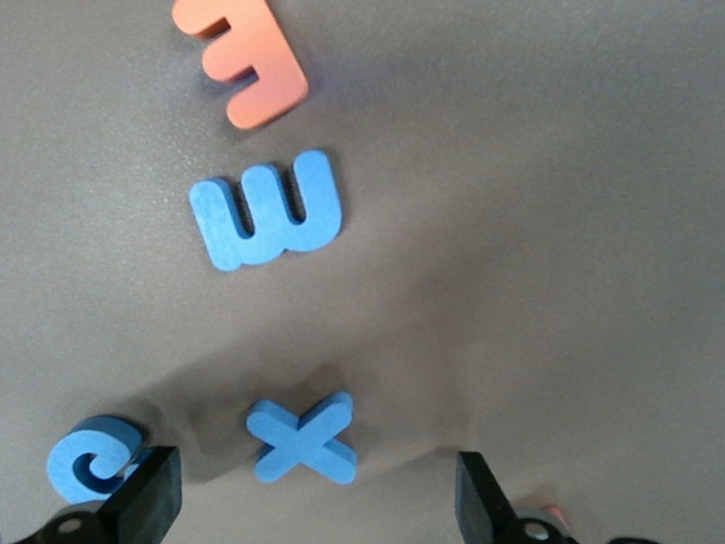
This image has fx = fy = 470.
> Which way and how far, on each of its three axes, should the hand travel to reach the orange letter located at x=252, y=43? Use a full sentence.
Getting the fingertips onto the orange letter located at x=252, y=43 requires moving 0.01 m to the left, 0.13 m up and 0.05 m back.
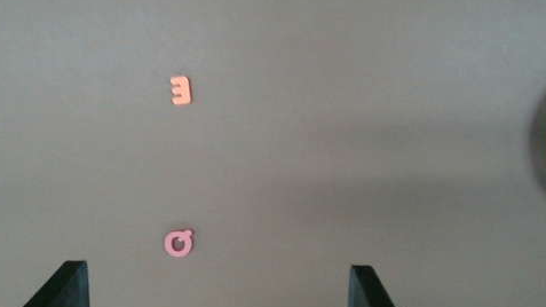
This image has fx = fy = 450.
> Which way and how far, on each of its three axes, should the hand travel to reach the orange letter located at x=181, y=84? Use a full sentence.
Getting the fingertips onto the orange letter located at x=181, y=84 requires moving 0.07 m to the left, 0.07 m up and 0.37 m forward.
